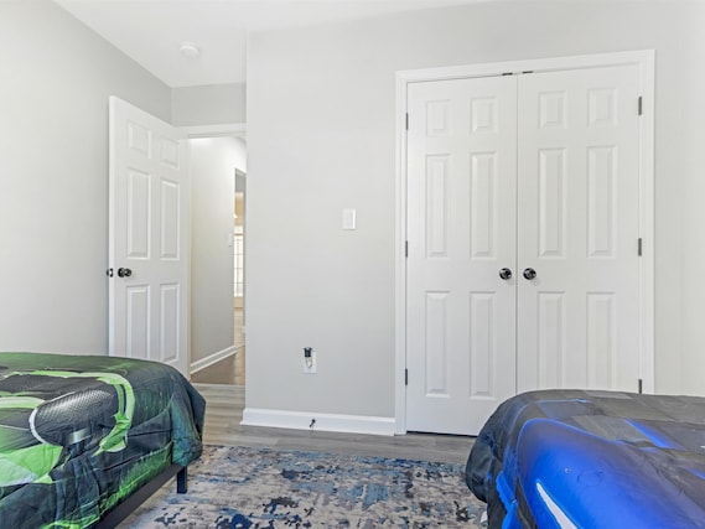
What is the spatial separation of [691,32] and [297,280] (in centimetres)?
246

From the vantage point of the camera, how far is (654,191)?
2.16 metres

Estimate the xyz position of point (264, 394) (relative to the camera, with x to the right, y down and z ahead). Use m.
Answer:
(-0.54, 0.80, 2.54)

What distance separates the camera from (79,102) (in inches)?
99.6

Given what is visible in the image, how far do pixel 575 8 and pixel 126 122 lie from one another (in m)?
2.81

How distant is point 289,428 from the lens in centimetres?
246

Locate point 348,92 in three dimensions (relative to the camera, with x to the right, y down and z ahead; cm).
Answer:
(-2, -103, 246)

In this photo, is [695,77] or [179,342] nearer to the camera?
[695,77]

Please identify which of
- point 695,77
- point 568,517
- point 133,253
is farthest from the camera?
point 133,253

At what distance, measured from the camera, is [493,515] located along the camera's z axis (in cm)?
101

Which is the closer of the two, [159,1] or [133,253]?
[159,1]

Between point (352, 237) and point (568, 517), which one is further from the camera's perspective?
point (352, 237)

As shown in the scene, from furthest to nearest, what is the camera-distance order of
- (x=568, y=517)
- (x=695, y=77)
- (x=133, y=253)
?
1. (x=133, y=253)
2. (x=695, y=77)
3. (x=568, y=517)

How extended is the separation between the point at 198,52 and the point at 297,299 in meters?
1.86

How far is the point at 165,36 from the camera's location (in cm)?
268

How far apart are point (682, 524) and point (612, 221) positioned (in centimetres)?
203

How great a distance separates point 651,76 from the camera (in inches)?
84.8

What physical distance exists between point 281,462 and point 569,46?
2625mm

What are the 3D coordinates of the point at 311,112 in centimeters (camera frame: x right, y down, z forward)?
(-25, -93, 250)

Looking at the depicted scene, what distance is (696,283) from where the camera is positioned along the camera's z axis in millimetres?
2061

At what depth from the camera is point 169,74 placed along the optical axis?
321 centimetres

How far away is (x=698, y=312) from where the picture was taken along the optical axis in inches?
80.8

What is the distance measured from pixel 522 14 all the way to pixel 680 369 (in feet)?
6.79
